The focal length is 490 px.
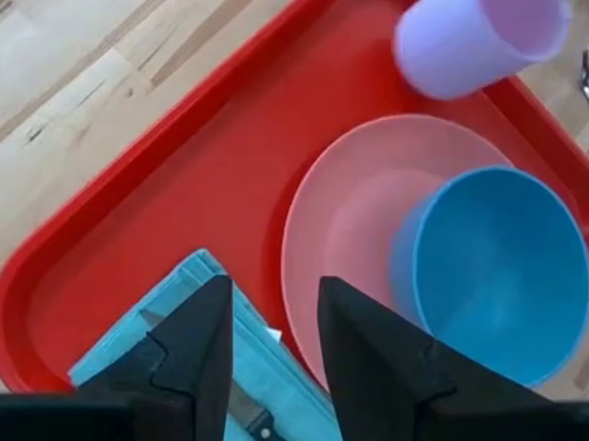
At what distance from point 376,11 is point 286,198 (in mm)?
187

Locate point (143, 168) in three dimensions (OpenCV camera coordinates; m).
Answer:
(-0.105, -0.036, 0.330)

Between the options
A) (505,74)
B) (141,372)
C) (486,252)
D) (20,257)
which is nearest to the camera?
(141,372)

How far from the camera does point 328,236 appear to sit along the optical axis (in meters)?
0.379

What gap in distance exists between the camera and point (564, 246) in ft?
1.253

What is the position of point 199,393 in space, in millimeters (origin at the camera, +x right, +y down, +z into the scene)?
(-12, 23, 62)

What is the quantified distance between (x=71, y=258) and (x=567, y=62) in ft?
1.620

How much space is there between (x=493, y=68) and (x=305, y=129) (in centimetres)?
14.0

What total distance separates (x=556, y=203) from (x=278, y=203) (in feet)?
0.651

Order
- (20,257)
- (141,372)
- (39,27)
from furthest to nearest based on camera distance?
(39,27) → (20,257) → (141,372)

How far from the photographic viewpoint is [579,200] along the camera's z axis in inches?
18.96

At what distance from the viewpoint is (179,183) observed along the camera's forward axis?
348 mm

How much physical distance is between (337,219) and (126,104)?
7.11 inches

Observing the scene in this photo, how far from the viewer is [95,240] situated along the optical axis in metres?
0.322

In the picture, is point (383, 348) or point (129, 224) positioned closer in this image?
point (383, 348)

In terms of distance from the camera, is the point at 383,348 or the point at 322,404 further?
the point at 322,404

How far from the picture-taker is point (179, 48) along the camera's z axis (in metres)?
0.363

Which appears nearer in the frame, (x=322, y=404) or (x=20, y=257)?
(x=20, y=257)

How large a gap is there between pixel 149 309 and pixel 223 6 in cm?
24.2

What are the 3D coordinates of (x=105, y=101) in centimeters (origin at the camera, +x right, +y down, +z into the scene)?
(-13.6, -8.6, 33.8)

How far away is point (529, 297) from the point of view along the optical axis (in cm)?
39.8

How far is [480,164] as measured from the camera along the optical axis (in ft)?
1.418

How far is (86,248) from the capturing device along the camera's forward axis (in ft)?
1.047
